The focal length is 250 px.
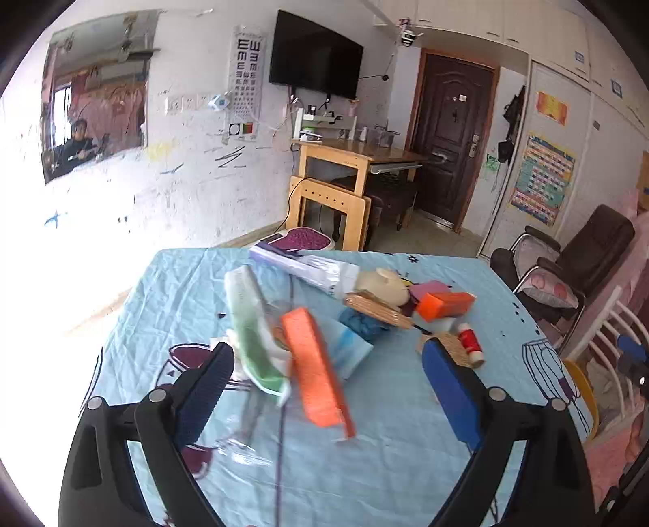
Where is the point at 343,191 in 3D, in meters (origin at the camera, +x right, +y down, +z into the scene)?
(0.116, -0.549, 1.539)

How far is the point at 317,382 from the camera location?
0.581 ft

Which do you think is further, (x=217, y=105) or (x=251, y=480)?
(x=217, y=105)

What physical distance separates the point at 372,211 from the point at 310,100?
95.7cm

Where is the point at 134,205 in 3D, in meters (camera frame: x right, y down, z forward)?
(-0.980, -0.367, 0.960)

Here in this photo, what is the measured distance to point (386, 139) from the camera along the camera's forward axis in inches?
76.16

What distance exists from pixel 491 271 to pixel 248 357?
449 millimetres

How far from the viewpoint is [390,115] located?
92.84 inches

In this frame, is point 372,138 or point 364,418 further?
point 372,138

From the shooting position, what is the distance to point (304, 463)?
0.143 m

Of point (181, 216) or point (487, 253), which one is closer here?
point (181, 216)

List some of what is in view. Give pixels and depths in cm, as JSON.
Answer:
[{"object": "orange box", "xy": [314, 367], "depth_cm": 18.5}, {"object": "long pale carton", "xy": [304, 270], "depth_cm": 29.7}]

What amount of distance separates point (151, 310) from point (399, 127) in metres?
2.951

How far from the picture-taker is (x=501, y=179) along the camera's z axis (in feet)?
6.291

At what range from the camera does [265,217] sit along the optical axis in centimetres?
177.3

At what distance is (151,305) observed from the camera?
9.41 inches

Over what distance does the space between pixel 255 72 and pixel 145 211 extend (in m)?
1.014

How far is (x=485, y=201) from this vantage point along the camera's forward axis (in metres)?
2.153
